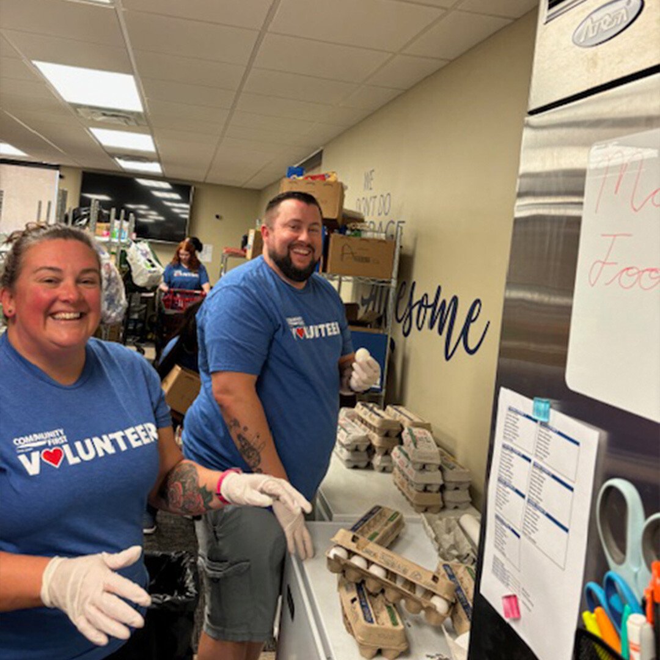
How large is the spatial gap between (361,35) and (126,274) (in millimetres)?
5215

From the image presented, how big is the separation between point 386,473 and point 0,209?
3.75m

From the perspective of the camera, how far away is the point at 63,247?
131 cm

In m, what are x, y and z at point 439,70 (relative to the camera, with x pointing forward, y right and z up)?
(3.46, 0.62, 1.47)

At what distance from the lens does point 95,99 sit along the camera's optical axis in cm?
498

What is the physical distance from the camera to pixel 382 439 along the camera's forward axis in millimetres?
2764

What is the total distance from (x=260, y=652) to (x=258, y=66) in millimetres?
3174

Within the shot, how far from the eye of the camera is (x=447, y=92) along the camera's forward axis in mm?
3346

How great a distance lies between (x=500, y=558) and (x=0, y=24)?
386cm

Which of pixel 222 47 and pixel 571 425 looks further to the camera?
pixel 222 47

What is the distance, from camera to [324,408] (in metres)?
1.94

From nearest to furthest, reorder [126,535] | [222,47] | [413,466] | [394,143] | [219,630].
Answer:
[126,535], [219,630], [413,466], [222,47], [394,143]

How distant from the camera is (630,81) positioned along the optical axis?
0.60 metres

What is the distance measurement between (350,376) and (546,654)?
1515 mm

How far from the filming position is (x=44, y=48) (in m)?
3.75

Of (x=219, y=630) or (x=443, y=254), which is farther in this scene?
(x=443, y=254)

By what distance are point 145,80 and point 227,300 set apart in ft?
10.3

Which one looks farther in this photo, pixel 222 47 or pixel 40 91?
pixel 40 91

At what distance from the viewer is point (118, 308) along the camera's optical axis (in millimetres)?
2146

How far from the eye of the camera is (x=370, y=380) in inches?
82.9

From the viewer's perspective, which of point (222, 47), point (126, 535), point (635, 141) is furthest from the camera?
point (222, 47)

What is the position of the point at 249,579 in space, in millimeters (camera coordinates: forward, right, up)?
(1799, -237, -733)

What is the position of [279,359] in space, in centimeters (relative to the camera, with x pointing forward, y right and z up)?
(186, -15, -9)
